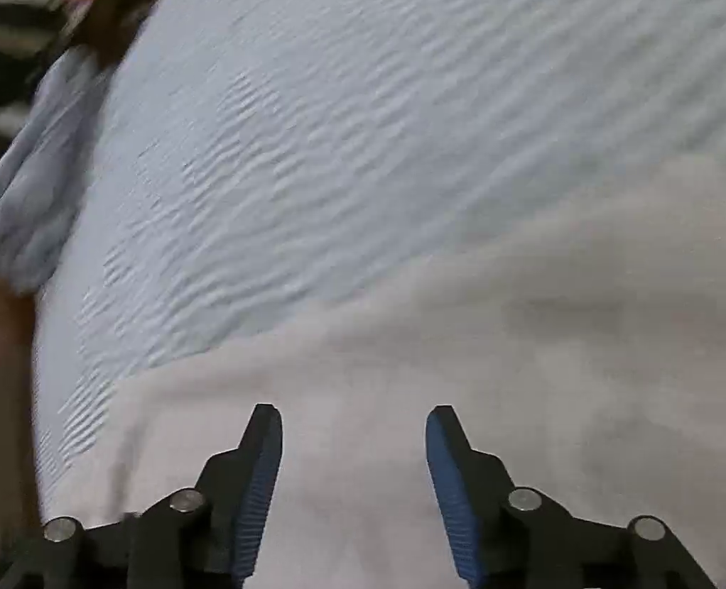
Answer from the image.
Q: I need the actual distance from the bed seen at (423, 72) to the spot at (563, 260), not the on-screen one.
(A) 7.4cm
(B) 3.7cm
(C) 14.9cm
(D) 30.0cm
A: (C)
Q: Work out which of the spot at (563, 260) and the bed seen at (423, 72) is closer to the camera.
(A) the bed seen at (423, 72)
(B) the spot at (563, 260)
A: (B)
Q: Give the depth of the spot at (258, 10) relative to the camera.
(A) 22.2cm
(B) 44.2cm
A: (B)
